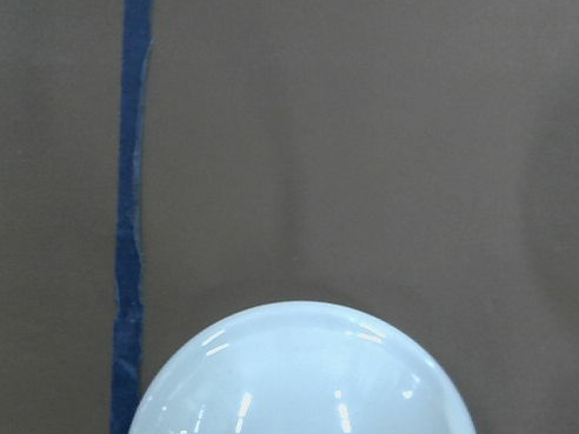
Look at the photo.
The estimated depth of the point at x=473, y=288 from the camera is 18 centimeters.
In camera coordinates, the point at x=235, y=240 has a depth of 18 centimeters.
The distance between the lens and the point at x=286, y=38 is 18 centimeters.
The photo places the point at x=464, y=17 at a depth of 18 centimeters.
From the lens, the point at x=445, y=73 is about 18 centimeters away.
